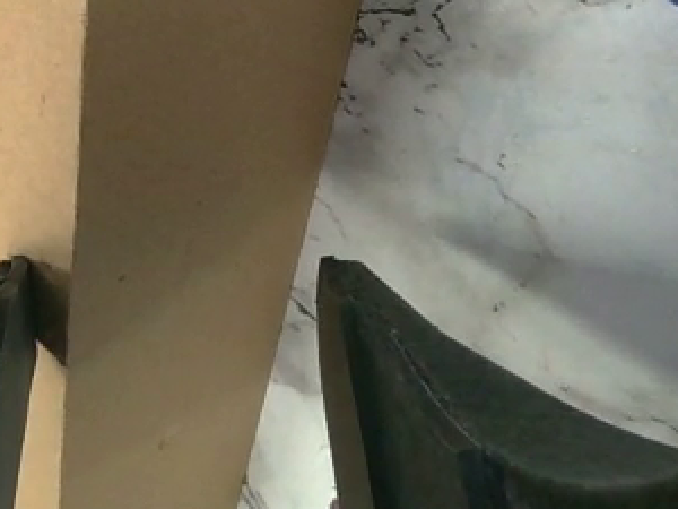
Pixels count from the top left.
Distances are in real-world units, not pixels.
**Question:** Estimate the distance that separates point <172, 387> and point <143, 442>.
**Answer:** 13 millimeters

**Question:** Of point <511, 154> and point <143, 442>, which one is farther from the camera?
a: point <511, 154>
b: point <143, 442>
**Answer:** b

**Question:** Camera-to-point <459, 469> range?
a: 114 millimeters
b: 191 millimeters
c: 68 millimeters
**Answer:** c

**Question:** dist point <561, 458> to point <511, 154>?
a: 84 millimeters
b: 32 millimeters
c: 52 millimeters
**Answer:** a

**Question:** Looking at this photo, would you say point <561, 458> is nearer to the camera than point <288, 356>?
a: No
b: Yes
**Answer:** b

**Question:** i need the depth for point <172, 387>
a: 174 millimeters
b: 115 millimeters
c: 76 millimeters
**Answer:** a

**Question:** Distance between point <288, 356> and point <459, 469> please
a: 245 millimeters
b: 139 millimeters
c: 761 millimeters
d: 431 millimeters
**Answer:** b

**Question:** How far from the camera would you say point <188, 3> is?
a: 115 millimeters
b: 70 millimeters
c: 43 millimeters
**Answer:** a

